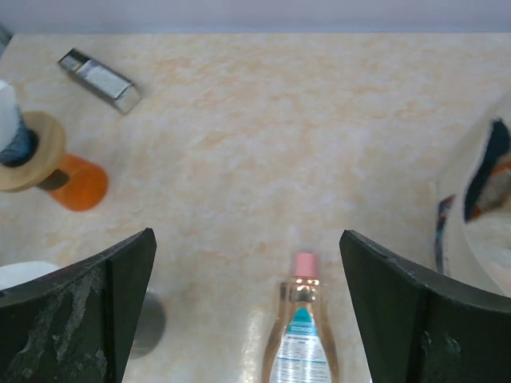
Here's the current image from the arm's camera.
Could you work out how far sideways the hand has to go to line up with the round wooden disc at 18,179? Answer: left by 0.298 meters
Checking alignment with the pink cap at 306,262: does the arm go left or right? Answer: right
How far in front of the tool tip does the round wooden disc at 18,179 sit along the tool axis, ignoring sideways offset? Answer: 0.189 meters
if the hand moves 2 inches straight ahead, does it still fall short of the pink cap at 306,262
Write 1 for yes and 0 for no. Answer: 1
